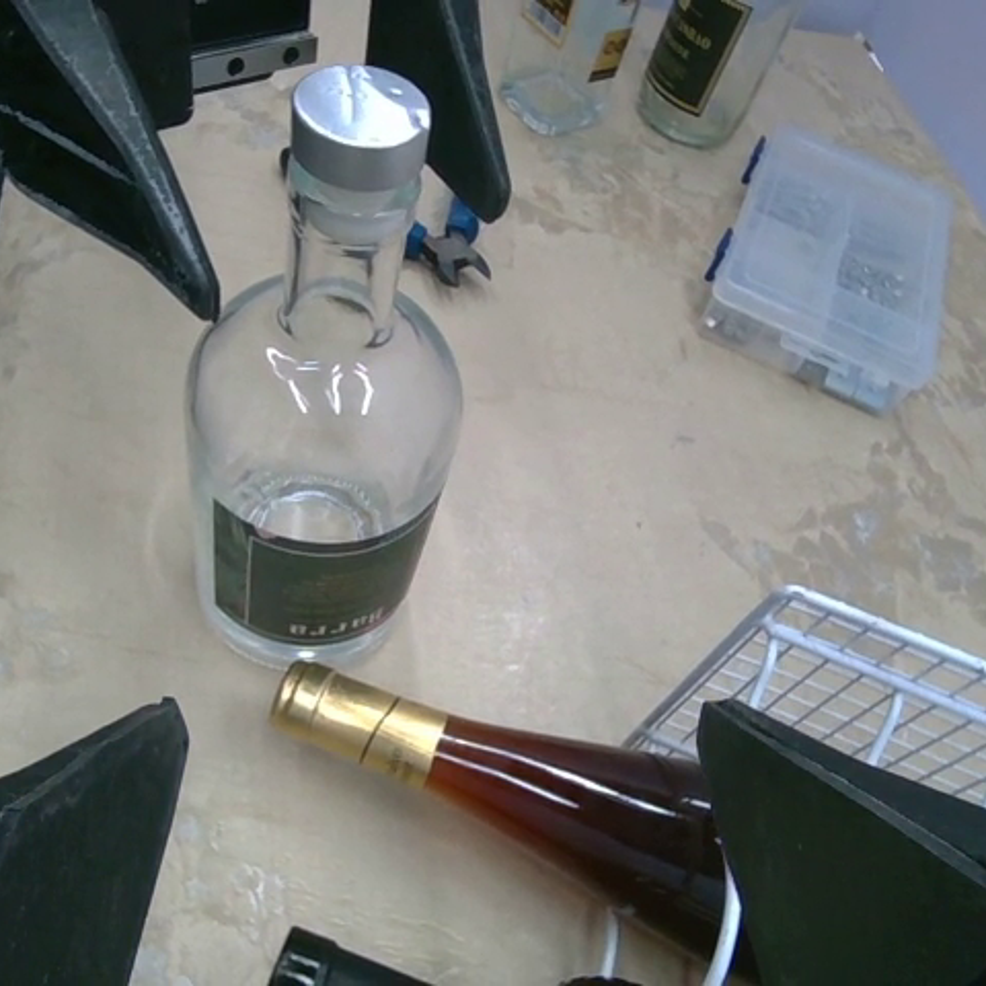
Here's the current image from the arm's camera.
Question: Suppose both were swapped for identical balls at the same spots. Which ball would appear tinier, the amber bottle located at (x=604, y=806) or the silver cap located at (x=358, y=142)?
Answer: the amber bottle

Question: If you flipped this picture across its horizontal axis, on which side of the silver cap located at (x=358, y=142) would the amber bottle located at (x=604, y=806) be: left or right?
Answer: right

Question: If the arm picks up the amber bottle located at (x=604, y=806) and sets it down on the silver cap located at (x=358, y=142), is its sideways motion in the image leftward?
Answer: yes

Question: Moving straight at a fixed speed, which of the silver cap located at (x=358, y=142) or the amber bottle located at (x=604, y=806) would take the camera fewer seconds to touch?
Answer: the silver cap

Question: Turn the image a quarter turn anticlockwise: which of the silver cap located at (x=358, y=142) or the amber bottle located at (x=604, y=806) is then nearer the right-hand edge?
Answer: the amber bottle

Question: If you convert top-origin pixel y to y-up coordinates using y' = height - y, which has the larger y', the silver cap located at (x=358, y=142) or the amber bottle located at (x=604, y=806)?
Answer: the silver cap

